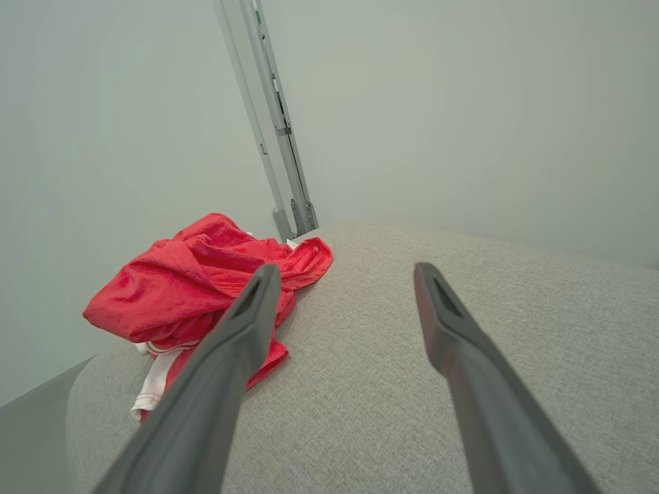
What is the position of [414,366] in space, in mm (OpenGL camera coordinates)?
(69, -97, -272)

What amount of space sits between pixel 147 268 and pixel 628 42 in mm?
703

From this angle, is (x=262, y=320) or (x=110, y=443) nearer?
(x=262, y=320)

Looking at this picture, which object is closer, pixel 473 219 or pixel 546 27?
pixel 546 27

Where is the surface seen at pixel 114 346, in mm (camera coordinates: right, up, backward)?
(-275, -129, -435)

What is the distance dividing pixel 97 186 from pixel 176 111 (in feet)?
0.915

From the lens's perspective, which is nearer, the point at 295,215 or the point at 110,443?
the point at 110,443

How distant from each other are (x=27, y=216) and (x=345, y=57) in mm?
847

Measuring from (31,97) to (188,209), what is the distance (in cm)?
42.3

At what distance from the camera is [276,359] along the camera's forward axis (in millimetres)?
312

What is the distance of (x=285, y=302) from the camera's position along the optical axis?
0.361m

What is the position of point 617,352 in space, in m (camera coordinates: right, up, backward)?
(0.210, -0.077, -0.238)

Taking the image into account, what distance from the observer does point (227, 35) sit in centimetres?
95.0

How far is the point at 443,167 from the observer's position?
2.554 ft

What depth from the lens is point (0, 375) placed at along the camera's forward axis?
2.628 feet

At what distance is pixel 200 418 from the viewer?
0.064 meters

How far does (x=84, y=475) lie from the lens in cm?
28.4

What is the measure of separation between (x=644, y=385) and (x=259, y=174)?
1.054 meters

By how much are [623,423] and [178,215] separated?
1010mm

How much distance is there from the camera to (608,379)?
221 millimetres

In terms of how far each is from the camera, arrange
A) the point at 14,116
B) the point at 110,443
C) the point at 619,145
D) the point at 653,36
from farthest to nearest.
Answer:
1. the point at 14,116
2. the point at 619,145
3. the point at 653,36
4. the point at 110,443

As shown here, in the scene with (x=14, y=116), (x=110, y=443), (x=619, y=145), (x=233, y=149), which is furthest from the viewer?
(x=233, y=149)

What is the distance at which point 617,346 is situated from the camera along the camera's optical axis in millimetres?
244
